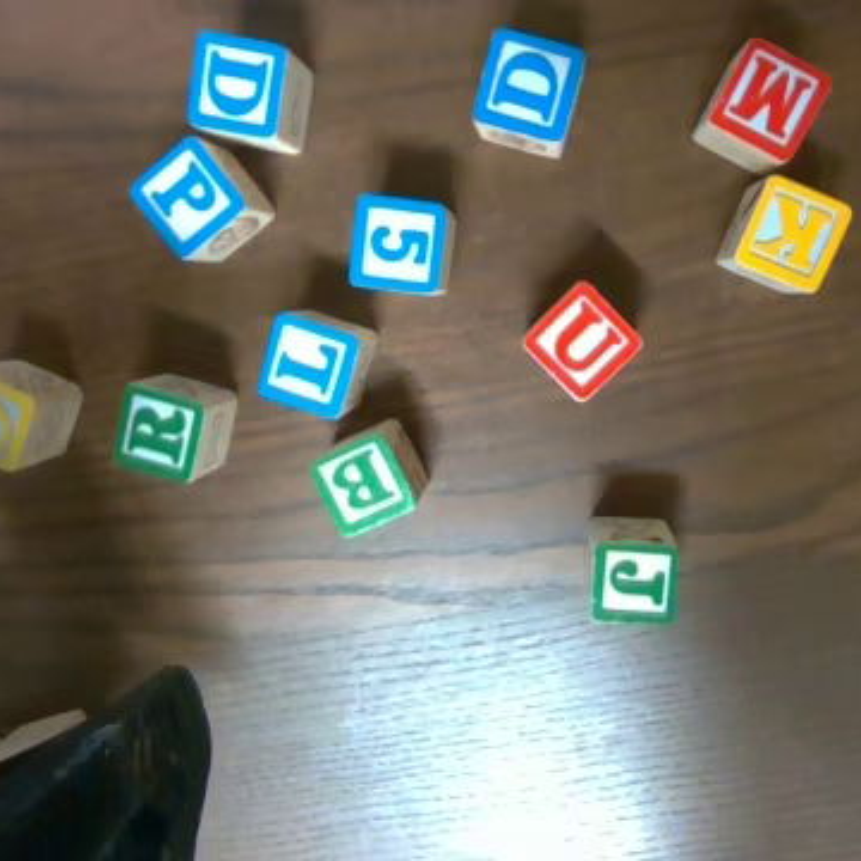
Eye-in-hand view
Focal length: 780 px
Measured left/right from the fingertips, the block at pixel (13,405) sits 7 in to the left.
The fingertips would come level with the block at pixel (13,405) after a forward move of 7 in.
